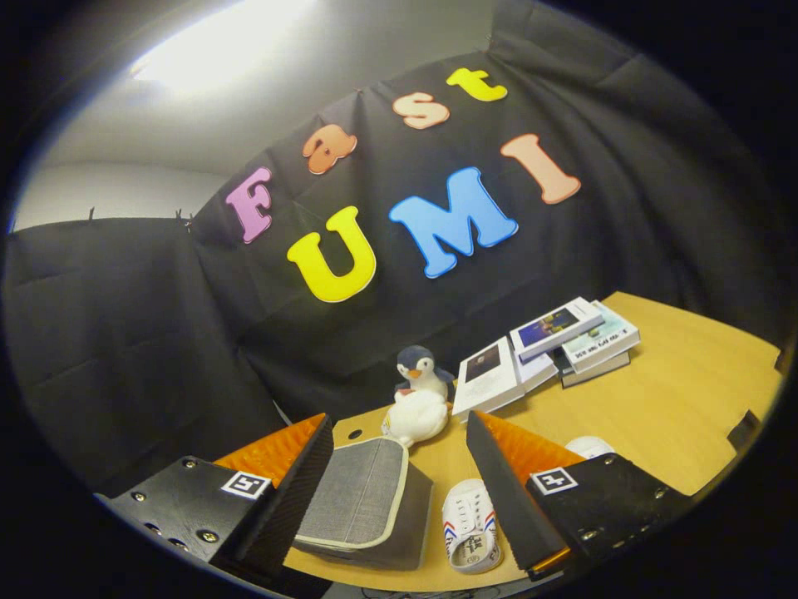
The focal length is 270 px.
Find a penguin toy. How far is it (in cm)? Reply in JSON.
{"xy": [426, 377], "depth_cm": 68.2}
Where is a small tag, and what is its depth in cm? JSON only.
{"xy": [552, 481], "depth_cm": 6.2}
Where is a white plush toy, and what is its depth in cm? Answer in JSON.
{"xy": [415, 418], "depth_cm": 57.1}
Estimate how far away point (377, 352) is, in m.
0.977
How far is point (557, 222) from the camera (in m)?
0.738
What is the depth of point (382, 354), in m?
0.975
